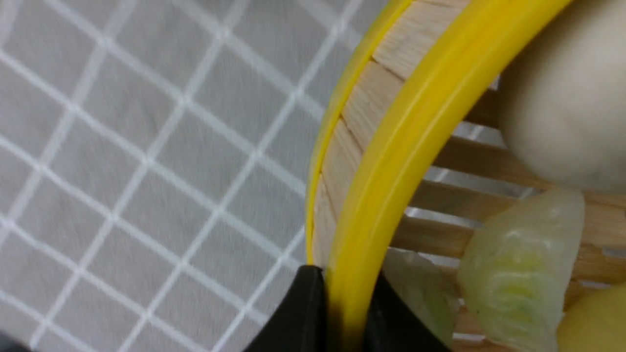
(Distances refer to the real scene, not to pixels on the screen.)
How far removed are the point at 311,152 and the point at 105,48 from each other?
12.7 centimetres

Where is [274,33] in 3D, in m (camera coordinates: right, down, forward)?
(-0.026, -0.083, 0.245)

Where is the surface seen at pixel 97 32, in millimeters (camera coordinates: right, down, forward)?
(-122, -82, 242)

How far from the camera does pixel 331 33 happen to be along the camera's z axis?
0.803 ft

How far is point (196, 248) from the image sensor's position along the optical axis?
0.900 feet

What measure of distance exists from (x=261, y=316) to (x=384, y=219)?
0.229 m

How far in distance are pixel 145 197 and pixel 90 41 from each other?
0.092 m

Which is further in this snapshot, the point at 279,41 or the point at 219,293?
the point at 219,293

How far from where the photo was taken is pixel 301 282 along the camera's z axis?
0.339ft

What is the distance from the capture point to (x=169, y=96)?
0.252 m

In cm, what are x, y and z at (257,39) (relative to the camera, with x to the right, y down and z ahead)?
(-3.6, -8.0, 24.6)

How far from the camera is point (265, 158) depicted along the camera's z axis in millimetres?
262

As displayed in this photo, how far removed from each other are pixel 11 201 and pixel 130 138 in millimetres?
84

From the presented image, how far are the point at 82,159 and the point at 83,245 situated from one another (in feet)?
0.176

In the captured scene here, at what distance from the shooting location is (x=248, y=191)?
26.7cm

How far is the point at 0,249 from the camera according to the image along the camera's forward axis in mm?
272

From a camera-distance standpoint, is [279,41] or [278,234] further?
[278,234]

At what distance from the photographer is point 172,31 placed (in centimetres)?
24.4

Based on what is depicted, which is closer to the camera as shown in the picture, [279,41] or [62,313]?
[279,41]

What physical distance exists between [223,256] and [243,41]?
0.422 ft

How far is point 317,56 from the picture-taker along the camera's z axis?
248 mm
